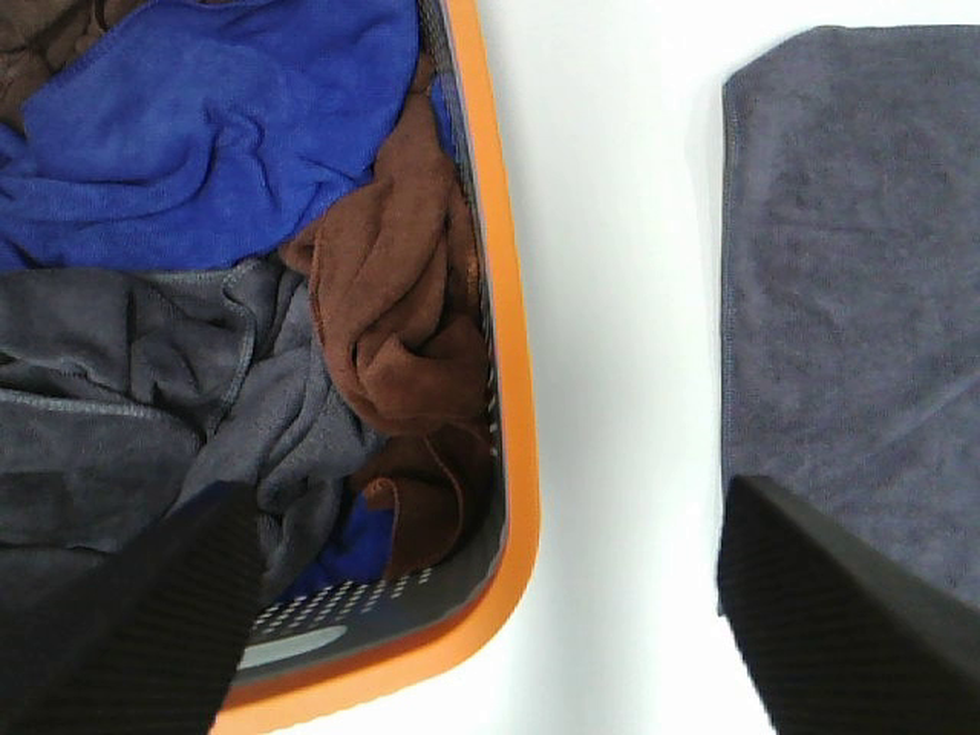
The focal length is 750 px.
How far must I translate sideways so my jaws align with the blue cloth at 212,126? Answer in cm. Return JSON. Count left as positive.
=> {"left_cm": 13.2}
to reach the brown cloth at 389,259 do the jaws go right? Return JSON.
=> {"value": false}
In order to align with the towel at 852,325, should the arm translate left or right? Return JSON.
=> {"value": "right"}
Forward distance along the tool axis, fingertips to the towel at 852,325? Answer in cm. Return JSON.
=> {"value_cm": 28.9}
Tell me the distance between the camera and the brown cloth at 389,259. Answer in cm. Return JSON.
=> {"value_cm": 34.5}
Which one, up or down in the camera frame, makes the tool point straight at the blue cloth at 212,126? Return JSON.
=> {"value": "up"}
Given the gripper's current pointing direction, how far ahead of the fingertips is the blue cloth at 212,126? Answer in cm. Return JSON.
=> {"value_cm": 29.0}
